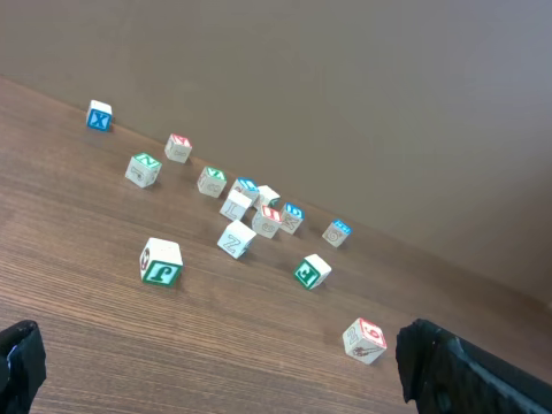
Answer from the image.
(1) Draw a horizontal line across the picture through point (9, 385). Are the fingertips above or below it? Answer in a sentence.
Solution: In the picture, the fingertips are above point (9, 385).
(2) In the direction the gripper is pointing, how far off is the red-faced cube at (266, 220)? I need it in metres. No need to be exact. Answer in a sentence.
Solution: Ignoring sideways offset, the red-faced cube at (266, 220) is ahead of the fingertips along the tool axis by 0.38m.
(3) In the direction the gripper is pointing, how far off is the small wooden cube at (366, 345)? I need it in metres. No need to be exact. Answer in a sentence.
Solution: Ignoring sideways offset, the small wooden cube at (366, 345) is ahead of the fingertips along the tool axis by 0.21m.
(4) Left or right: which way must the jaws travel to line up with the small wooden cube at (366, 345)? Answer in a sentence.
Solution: The lateral correction needed for the small wooden cube at (366, 345) is to the right.
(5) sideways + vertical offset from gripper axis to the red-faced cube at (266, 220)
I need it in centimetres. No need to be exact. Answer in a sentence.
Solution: The sideways and vertical offset from the gripper's axis to the red-faced cube at (266, 220) is 5cm right and 16cm down.
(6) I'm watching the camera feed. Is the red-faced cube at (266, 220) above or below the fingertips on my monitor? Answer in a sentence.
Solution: In the photo, the red-faced cube at (266, 220) is above the fingertips.
